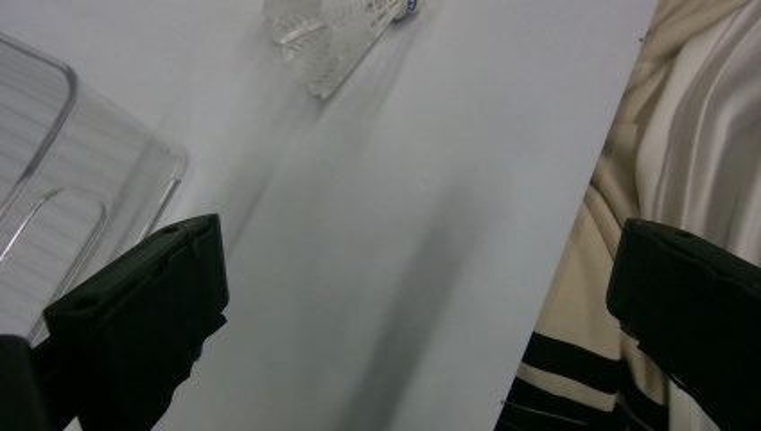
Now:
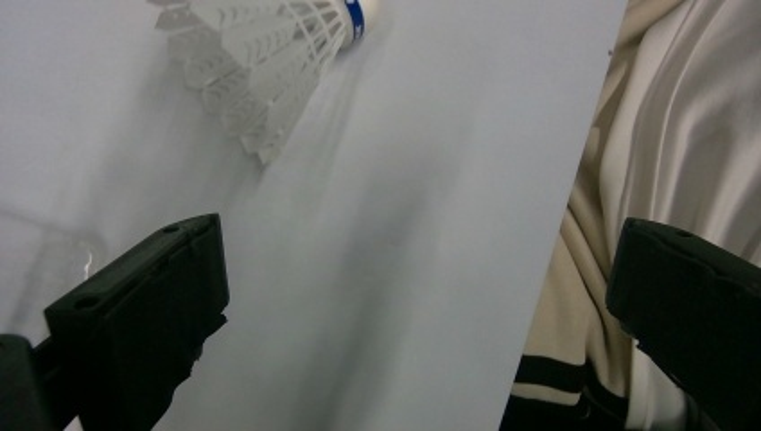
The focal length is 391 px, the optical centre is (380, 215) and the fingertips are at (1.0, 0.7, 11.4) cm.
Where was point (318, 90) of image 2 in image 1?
[375, 53]
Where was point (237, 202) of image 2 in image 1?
[297, 134]
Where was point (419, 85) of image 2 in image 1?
[461, 54]
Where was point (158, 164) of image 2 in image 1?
[241, 98]
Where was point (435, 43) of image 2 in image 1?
[478, 22]
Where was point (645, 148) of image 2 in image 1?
[682, 139]
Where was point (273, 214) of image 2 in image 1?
[326, 149]
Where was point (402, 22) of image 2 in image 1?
[451, 4]
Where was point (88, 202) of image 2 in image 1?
[184, 122]
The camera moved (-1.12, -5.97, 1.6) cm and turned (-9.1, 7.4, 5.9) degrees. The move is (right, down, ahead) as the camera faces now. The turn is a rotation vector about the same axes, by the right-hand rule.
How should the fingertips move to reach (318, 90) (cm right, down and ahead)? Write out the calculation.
In image 1: (375, 53)
Lens distortion: small
Without the rotation = (375, 53) rotated by (9.1, -7.4, -5.9) degrees = (300, -24)
Shift in y = -24 − 90 = -114 px
Pixels from centre = -24 − 215 = -239 px
Depth = (focal length × move down − pixels from centre × move ahead) ÷ shift = (391 × (-5.97) − (-239) × 1.6) ÷ (-114) = (-2334.27 − (-382.4)) ÷ (-114) = -1951.87 ÷ (-114) = 17.1 cm
Right of the camera = (x − centre x) × depth ÷ focal length = (318 − 380) × 17.1 ÷ 391 = -2.7 cm
Down from the camera = (y − centre y) × depth ÷ focal length = (90 − 215) × 17.1 ÷ 391 = -5.5 cm
From the fingertips = (right, down, depth) − fingertips = (-2.7, -5.5, 17.1) − (1.0, 0.7, 11.4) = (-3.7, -6.2, 5.7) cm
Would the fingertips close on that exact spot? no
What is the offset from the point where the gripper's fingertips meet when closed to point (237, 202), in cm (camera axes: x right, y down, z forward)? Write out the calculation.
In image 1: (297, 134)
Lens distortion: small
Without the rotation = (297, 134) rotated by (9.1, -7.4, -5.9) degrees = (225, 75)
Shift in y = 75 − 202 = -127 px
Pixels from centre = 75 − 215 = -140 px
Depth = (focal length × move down − pixels from centre × move ahead) ÷ shift = (391 × (-5.97) − (-140) × 1.6) ÷ (-127) = (-2334.27 − (-224)) ÷ (-127) = -2110.27 ÷ (-127) = 16.6 cm
Right of the camera = (x − centre x) × depth ÷ focal length = (237 − 380) × 16.6 ÷ 391 = -6.1 cm
Down from the camera = (y − centre y) × depth ÷ focal length = (202 − 215) × 16.6 ÷ 391 = -0.6 cm
From the fingertips = (right, down, depth) − fingertips = (-6.1, -0.6, 16.6) − (1.0, 0.7, 11.4) = (-7.1, -1.3, 5.2) cm
Would the fingertips close on that exact spot? no
